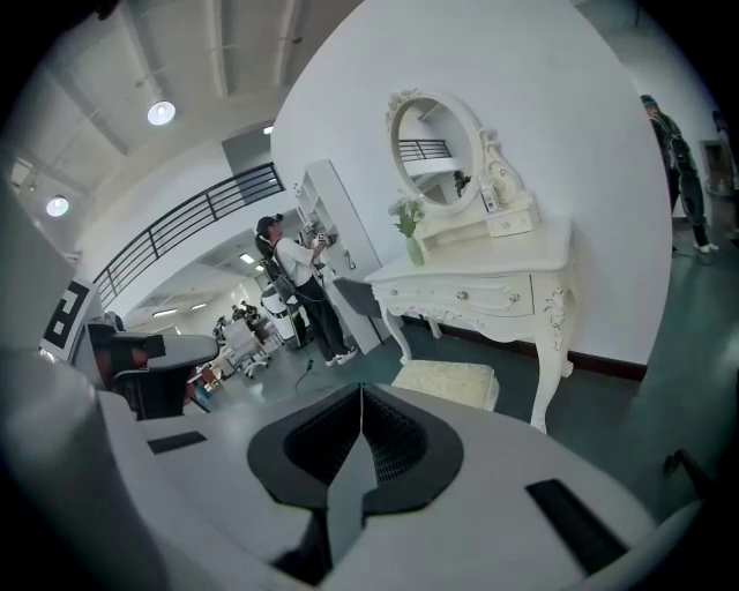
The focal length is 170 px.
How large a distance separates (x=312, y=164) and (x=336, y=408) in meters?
1.976

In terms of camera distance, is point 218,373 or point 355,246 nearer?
point 355,246

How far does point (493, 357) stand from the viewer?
3.138 feet

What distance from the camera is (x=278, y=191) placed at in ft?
10.867

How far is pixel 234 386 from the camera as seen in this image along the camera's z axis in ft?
7.769

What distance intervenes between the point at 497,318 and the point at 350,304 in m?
1.223

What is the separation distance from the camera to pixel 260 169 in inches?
121.07

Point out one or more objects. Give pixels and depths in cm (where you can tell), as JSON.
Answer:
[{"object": "oval mirror", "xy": [435, 133]}, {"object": "small vase", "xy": [412, 247], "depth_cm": 70.9}]

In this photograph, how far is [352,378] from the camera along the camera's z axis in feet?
4.798

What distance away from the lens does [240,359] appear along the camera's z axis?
8.599 ft

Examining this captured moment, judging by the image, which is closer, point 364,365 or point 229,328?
point 364,365

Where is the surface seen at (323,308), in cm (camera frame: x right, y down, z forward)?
(-41.8, 14.2, 163.5)

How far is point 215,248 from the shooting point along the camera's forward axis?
285.5 cm

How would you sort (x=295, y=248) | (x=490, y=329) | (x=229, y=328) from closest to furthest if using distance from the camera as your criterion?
(x=490, y=329) → (x=295, y=248) → (x=229, y=328)

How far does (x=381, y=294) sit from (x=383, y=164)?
0.882m

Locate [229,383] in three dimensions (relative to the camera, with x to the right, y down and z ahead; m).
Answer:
(-2.599, 1.691, 2.558)

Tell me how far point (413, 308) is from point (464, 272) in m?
0.406

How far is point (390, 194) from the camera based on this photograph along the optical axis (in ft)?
3.717
